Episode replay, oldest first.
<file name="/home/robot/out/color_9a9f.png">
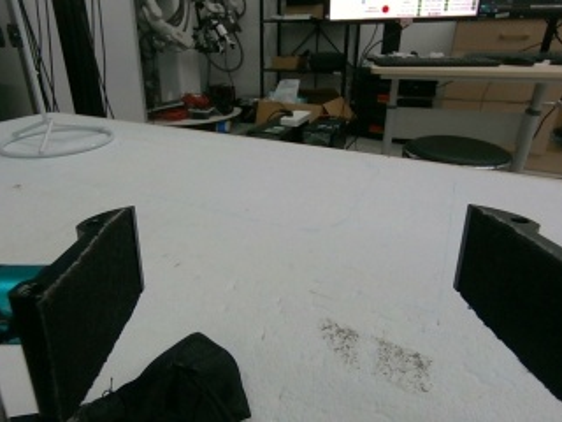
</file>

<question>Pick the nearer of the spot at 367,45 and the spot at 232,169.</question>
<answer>The spot at 232,169.</answer>
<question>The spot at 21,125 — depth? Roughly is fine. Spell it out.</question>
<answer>Fifty-seven centimetres.</answer>
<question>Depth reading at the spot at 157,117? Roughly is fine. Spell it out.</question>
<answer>Three hundred eight centimetres.</answer>
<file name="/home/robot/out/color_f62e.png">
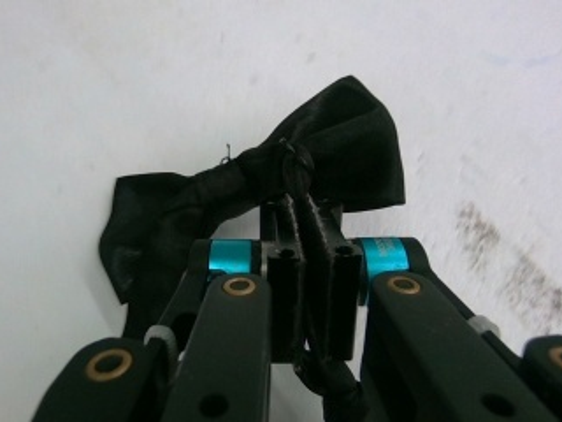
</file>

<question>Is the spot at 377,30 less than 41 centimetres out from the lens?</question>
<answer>Yes.</answer>
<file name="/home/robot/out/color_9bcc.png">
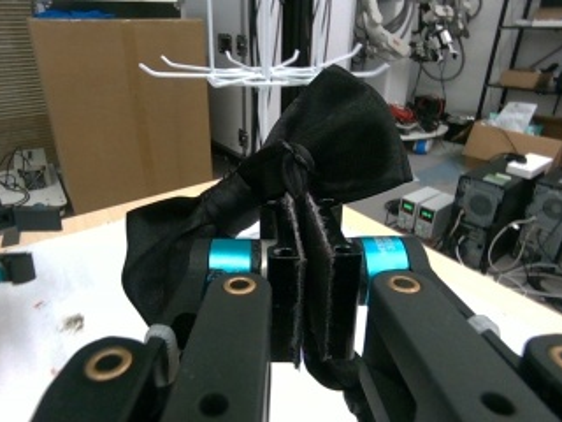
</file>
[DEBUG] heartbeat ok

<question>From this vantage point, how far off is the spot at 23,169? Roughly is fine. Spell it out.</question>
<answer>One hundred ninety-one centimetres.</answer>
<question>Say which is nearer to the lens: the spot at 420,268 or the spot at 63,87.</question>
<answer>The spot at 420,268.</answer>
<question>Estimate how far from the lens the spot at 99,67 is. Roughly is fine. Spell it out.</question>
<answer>One hundred sixty centimetres.</answer>
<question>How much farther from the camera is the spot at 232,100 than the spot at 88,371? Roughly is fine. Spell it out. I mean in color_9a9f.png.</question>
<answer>Three hundred forty-seven centimetres.</answer>
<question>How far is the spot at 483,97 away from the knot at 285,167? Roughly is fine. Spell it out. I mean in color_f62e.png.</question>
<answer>Fourteen centimetres.</answer>
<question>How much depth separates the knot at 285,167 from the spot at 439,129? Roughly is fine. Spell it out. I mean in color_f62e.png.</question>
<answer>Seven centimetres.</answer>
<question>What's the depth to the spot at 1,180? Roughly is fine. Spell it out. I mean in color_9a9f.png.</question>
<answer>Thirty-six centimetres.</answer>
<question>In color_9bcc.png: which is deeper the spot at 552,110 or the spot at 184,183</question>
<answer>The spot at 552,110.</answer>
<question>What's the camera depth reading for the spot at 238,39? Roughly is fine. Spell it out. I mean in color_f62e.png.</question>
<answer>Nineteen centimetres.</answer>
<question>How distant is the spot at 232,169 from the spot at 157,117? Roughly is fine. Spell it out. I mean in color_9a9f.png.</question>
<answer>Two hundred ninety-four centimetres.</answer>
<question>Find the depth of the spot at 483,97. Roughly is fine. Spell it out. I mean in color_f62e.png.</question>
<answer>Nineteen centimetres.</answer>
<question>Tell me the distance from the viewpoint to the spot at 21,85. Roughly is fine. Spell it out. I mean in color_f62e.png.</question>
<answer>Sixteen centimetres.</answer>
